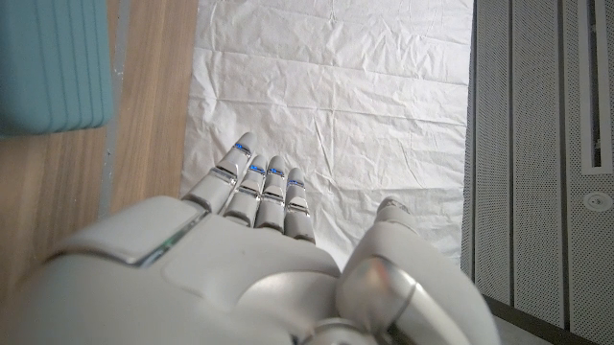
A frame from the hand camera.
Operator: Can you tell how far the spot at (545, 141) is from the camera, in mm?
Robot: 1056
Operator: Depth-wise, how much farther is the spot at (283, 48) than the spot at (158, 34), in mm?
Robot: 235
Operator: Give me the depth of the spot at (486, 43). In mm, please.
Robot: 1334
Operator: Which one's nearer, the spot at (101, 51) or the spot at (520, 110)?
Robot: spot at (101, 51)
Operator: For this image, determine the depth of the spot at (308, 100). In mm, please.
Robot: 564
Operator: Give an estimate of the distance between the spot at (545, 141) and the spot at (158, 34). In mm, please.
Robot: 1600
